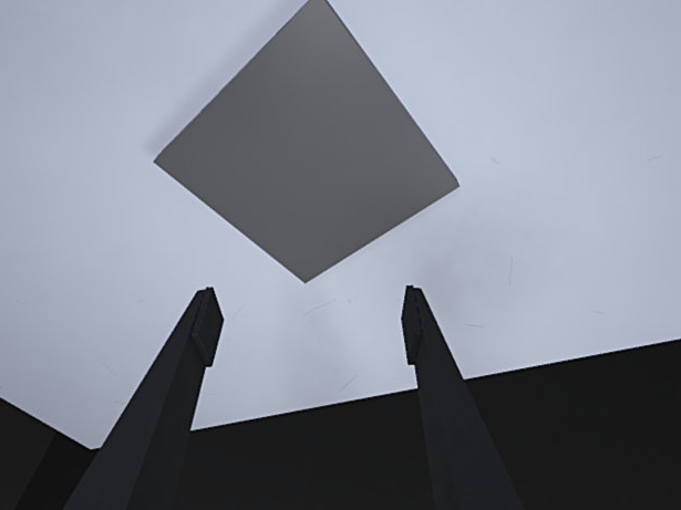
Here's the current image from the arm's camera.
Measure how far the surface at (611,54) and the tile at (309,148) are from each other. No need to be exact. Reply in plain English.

The estimated distance from the tile at (309,148) to the surface at (611,54) is 13 cm.

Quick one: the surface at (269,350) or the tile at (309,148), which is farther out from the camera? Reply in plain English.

Between the tile at (309,148) and the surface at (269,350), the greater distance from the camera belongs to the surface at (269,350).

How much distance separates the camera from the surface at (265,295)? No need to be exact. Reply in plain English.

From the viewpoint of this photo, the surface at (265,295) is 25 cm away.

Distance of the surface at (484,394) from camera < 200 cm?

Yes.

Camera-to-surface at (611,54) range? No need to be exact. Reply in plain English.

The surface at (611,54) appears at a camera distance of 16 cm.

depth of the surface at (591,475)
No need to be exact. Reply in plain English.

From the lens, the surface at (591,475) is about 199 cm away.

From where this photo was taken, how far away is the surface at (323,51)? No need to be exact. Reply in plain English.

The camera sees the surface at (323,51) at a depth of 15 cm.

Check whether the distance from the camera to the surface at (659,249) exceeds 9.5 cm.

Yes.

